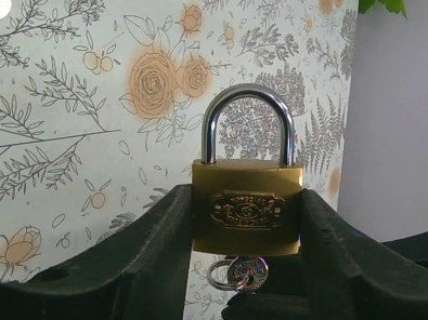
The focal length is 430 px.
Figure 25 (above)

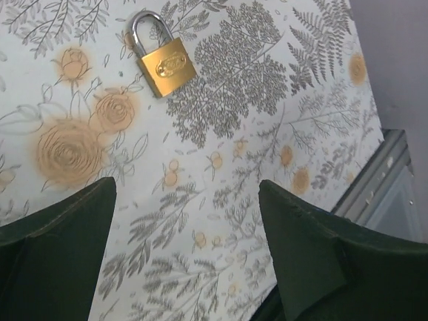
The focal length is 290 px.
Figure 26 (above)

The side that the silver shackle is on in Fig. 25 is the right.
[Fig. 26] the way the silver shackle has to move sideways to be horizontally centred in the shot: right.
